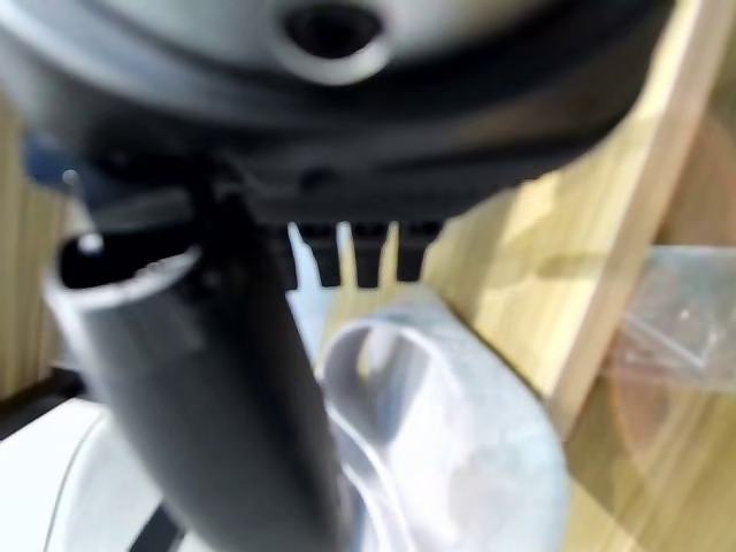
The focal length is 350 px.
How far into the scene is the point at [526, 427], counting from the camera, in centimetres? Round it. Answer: 14 cm.
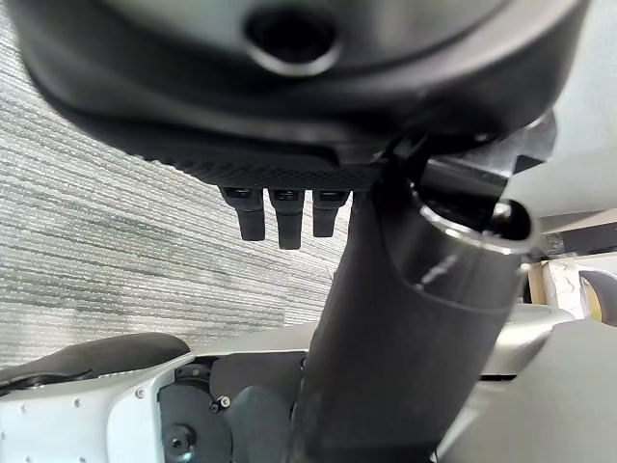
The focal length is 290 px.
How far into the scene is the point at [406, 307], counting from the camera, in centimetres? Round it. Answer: 6 cm.
